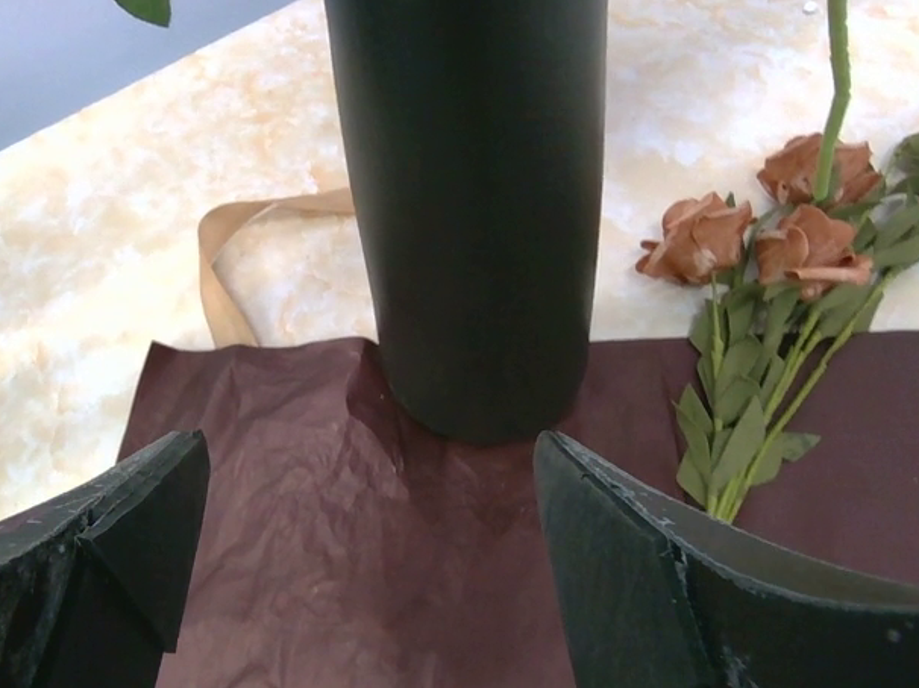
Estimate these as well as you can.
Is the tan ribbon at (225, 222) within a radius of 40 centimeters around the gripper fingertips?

yes

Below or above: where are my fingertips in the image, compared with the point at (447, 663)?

above

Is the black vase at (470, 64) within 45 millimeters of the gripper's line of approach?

no

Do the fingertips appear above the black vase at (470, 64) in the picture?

no

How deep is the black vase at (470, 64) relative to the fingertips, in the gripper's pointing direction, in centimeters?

roughly 7.4 centimeters

